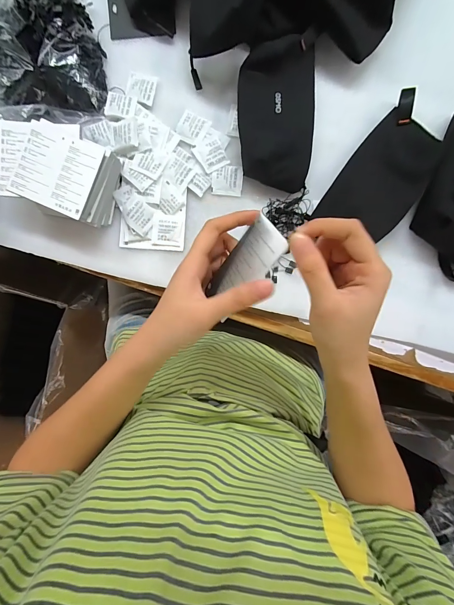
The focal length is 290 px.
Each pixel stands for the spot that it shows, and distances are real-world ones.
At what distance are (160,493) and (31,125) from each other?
0.429m

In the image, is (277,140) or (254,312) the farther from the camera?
(254,312)

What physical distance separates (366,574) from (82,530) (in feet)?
0.634

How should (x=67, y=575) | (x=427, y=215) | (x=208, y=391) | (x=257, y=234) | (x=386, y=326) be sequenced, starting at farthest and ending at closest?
(x=386, y=326), (x=427, y=215), (x=208, y=391), (x=257, y=234), (x=67, y=575)

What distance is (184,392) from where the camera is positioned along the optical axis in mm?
325

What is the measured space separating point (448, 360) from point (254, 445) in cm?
31.6

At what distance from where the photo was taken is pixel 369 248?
20.7 centimetres

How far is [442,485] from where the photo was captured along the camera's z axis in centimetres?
79.4

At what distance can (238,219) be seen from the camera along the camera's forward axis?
24.8 cm

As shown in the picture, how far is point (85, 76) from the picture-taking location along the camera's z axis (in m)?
0.375

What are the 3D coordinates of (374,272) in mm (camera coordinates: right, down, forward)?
(108, -22, 209)

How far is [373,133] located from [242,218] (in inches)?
10.25

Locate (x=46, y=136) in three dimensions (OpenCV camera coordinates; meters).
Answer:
(-0.222, -0.204, 0.352)

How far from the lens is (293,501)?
0.237 metres

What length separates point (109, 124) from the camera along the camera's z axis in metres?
0.393

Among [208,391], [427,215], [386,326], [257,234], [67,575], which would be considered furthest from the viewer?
[386,326]

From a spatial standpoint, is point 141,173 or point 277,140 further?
point 141,173

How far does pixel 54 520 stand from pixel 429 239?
1.621 feet

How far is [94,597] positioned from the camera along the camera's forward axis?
0.151 metres

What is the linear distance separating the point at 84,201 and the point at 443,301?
49.2 centimetres

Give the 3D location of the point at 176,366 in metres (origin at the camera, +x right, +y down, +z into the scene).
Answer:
(-0.066, 0.083, 0.371)

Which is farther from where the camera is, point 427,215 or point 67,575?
point 427,215

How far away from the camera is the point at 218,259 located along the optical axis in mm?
277
